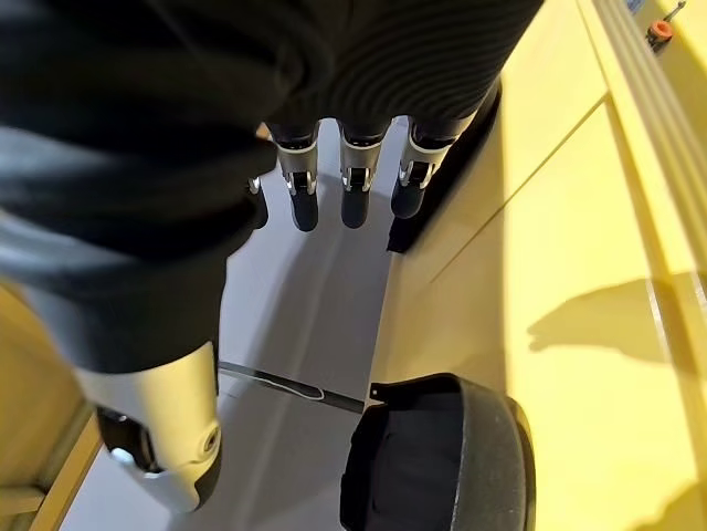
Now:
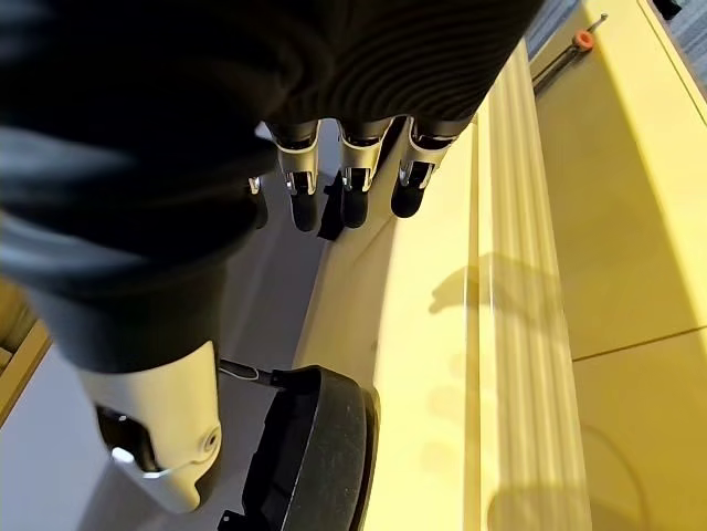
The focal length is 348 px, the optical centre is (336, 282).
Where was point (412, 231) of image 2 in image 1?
[533, 223]
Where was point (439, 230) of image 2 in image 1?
[580, 215]
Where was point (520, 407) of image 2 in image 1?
out of view
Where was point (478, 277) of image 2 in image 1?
[664, 256]
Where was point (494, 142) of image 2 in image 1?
[643, 112]
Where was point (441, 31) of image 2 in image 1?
on the gripper
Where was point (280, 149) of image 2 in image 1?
on the gripper
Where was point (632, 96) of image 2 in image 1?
out of view
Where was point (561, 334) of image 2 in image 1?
out of view
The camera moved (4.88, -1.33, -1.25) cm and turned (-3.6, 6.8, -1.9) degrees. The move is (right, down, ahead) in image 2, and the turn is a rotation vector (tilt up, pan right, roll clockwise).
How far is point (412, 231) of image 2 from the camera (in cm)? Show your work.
Same point in image 1: (533, 223)
Lens distortion: small
Corrected for the turn = (533, 223) rotated by (3.6, -6.8, 1.9) degrees = (486, 210)
Parallax in x = 486 − 412 = 74 px
Pixels from centre = 486 − 336 = 150 px
Depth = (focal length × move right − pixels from centre × move ahead) ÷ parallax = (348 × 4.88 − 150 × (-1.25)) ÷ 74 = (1698.24 − (-187.5)) ÷ 74 = 1885.74 ÷ 74 = 25.5 cm
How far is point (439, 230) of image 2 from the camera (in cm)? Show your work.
Same point in image 1: (580, 215)
Lens distortion: small
Corrected for the turn = (580, 215) rotated by (3.6, -6.8, 1.9) degrees = (528, 205)
Parallax in x = 528 − 439 = 89 px
Pixels from centre = 528 − 336 = 192 px
Depth = (focal length × move right − pixels from centre × move ahead) ÷ parallax = (348 × 4.88 − 192 × (-1.25)) ÷ 89 = (1698.24 − (-240)) ÷ 89 = 1938.24 ÷ 89 = 21.8 cm
